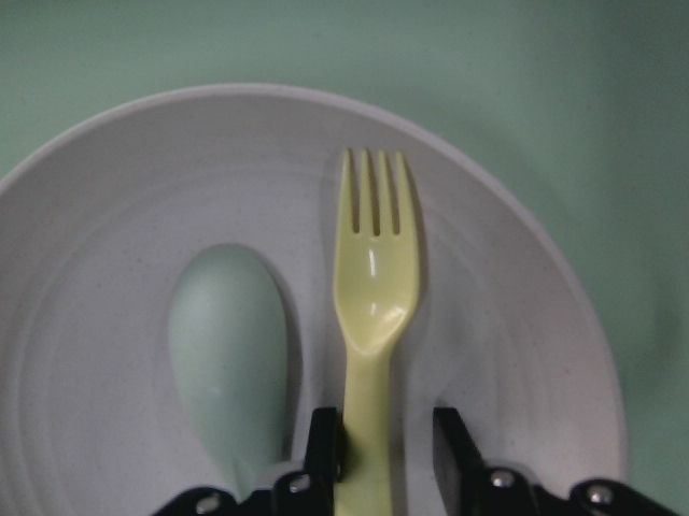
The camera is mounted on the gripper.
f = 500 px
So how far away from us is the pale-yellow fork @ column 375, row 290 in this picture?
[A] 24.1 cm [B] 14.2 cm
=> B
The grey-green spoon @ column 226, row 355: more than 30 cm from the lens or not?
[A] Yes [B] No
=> B
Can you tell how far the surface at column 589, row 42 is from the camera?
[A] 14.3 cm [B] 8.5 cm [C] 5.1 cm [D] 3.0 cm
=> A
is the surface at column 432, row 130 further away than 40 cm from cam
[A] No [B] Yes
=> A
